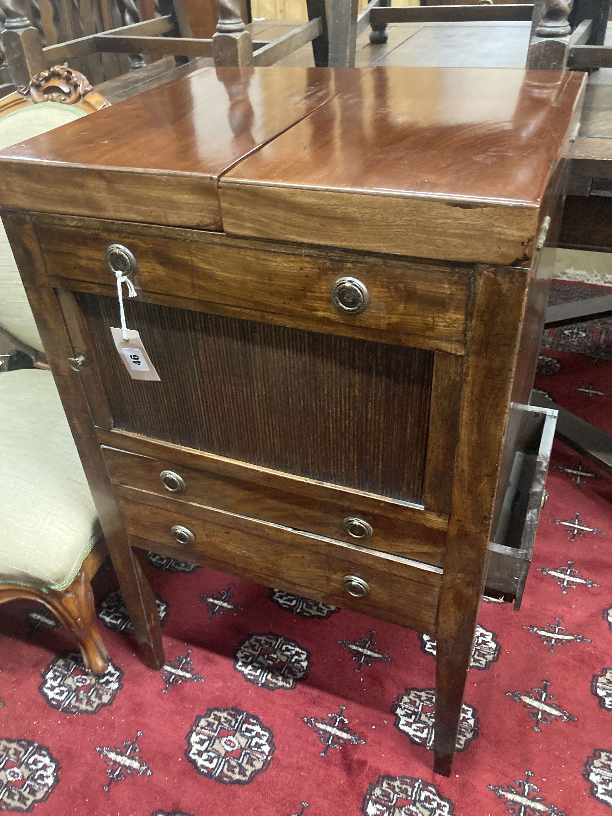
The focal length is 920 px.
Looking at this picture, how long is the lower drawer front seen at (281, 505), in cm? Just the number.
41.2
How wide is the white paper auction tag seen at (134, 355) from the gripper's point of view, in cm? Just the number.
2.9
How big is the tambour slatted panel seen at (272, 394) along its longest side, in cm? Just the number.
37.8
What's the real length of the white paper auction tag seen at (134, 355), longest dimension, in cm? Just the number.
6.7
